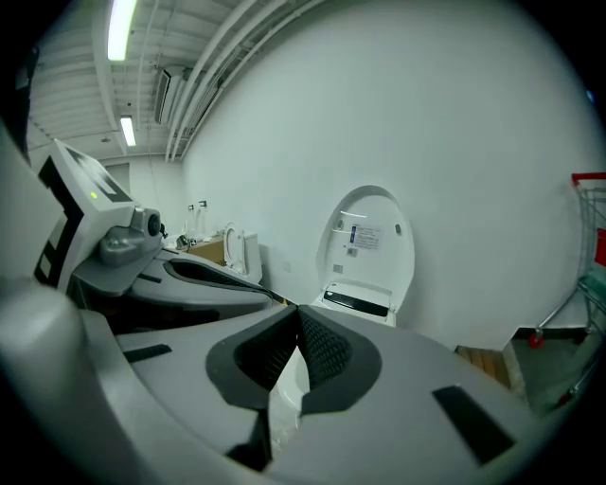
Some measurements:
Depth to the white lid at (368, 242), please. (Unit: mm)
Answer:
606
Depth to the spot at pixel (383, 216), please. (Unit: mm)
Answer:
563
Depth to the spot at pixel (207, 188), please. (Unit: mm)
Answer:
1960
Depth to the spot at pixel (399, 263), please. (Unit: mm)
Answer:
524
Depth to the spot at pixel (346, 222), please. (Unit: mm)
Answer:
661
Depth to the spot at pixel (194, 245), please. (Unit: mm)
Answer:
1135
